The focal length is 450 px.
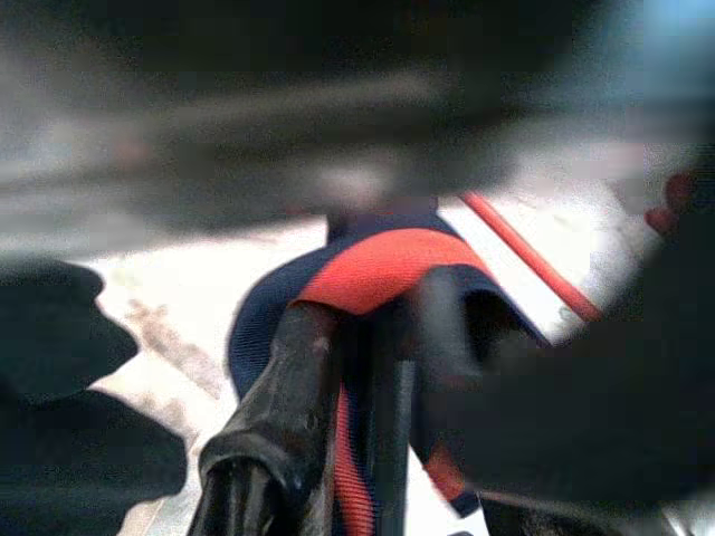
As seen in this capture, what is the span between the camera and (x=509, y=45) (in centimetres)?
7.2

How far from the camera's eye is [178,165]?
93 millimetres

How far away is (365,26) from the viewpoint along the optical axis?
6.4 centimetres

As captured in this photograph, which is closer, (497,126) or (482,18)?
(482,18)

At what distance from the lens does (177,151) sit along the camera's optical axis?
86 mm

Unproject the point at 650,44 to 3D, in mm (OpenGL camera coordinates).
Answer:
(47, 35, -72)

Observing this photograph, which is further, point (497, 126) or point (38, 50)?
point (497, 126)

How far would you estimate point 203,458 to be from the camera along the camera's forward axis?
0.197 ft

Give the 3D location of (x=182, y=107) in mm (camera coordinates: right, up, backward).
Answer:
(-29, 26, -75)

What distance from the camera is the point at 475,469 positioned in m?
0.079

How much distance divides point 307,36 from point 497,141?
5.2 cm

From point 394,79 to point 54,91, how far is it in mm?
61

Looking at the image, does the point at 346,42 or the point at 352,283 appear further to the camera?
the point at 352,283

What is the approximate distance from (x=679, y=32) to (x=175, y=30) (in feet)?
0.258

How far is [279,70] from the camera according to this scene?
7.0 cm

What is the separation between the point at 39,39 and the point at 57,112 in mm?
20

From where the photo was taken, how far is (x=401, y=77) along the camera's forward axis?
0.249 feet

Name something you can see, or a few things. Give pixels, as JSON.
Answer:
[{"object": "red hanger", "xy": [533, 258]}]
